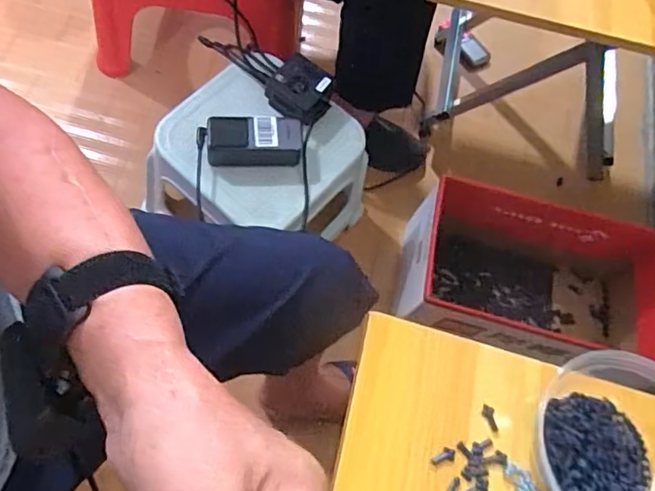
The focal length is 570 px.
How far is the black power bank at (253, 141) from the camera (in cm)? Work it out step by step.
Opposite edges: (206, 142), (302, 140)
True size ≈ 13.5 cm
Size in pixels = sqrt((302 - 206)^2 + (142 - 140)^2) = 96 px
Depth = focal length * true size / size in pixels = 570 * 13.5 / 96 = 80.2 cm
